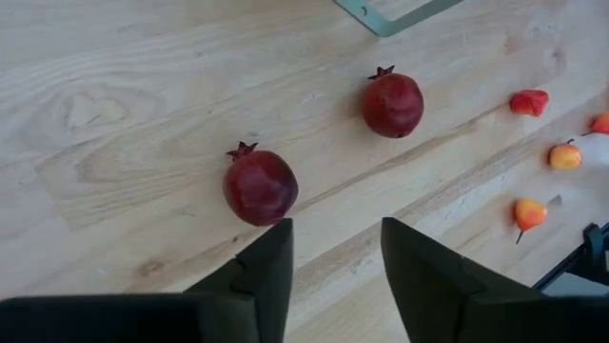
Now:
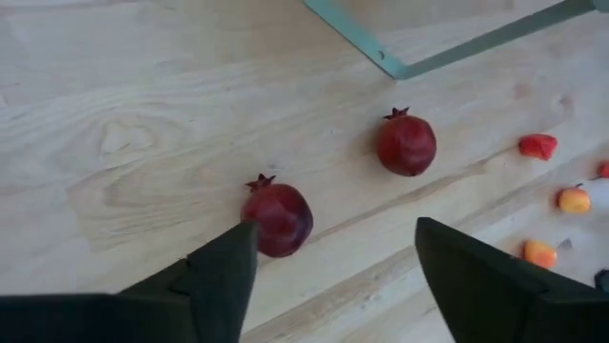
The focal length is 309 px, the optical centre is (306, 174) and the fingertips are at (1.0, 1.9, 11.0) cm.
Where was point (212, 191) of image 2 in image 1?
[192, 162]
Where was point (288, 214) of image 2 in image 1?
[272, 182]
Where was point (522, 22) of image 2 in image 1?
out of view
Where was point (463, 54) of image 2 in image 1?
[446, 6]
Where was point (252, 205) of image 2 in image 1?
[234, 174]
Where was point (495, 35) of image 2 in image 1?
out of view
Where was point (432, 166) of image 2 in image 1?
[420, 126]
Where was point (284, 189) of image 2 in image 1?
[266, 156]
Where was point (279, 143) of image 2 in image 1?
[259, 109]
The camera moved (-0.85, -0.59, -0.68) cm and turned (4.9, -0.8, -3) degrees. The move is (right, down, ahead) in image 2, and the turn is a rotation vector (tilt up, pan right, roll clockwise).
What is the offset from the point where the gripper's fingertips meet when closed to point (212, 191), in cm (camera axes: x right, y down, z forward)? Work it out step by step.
Match in image 1: (192, 162)
Lens distortion: small
Corrected for the turn = (192, 162) rotated by (-4.9, 0.8, 3) degrees = (197, 183)
Parallax in x = 197 - 212 = -15 px
Pixels from centre = 197 - 306 = -109 px
Depth = (focal length * move right - pixels from centre * move ahead) / parallax = (309 * (-0.85) - (-109) * (-0.68)) / (-15) = (-262.65 - 74.12) / (-15) = -336.77 / (-15) = 22.5 cm
Right of the camera = (x - centre x) * depth / focal length = (212 - 306) * 22.5 / 309 = -6.8 cm
Down from the camera = (y - centre y) * depth / focal length = (191 - 174) * 22.5 / 309 = 1.2 cm
Offset = (right, down, depth) - fingertips = (-6.8, 1.2, 22.5) - (1.0, 1.9, 11.0) = (-7.8, -0.7, 11.5) cm
Between the fingers? no
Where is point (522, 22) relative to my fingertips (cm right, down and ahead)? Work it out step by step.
Match in image 1: out of view, so can't triangulate
Depth: about 17.9 cm
Right of the camera: about 12.7 cm
Down from the camera: about -8.9 cm
Offset = (right, down, depth) - fingertips = (12.7, -8.9, 17.9) - (1.0, 1.9, 11.0) = (11.7, -10.8, 6.9) cm
Between the fingers? no
